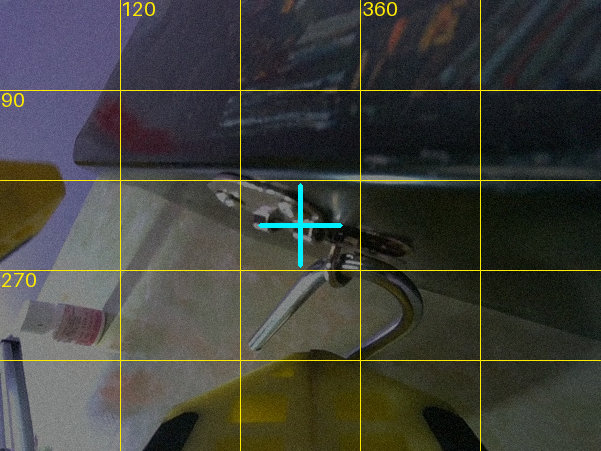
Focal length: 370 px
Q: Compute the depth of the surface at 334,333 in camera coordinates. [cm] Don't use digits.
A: Thirteen centimetres
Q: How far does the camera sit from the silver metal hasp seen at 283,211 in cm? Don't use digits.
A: Seven centimetres
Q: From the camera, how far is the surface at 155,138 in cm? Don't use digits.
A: Nine centimetres
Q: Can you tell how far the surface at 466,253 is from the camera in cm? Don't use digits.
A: Six centimetres
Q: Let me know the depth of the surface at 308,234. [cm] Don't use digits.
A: Seven centimetres
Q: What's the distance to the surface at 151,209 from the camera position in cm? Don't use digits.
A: Thirty centimetres
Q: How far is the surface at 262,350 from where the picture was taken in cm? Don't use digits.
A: Fifteen centimetres
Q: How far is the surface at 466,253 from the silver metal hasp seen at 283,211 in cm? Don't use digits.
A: Three centimetres
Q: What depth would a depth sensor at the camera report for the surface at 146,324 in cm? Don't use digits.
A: Twenty-three centimetres
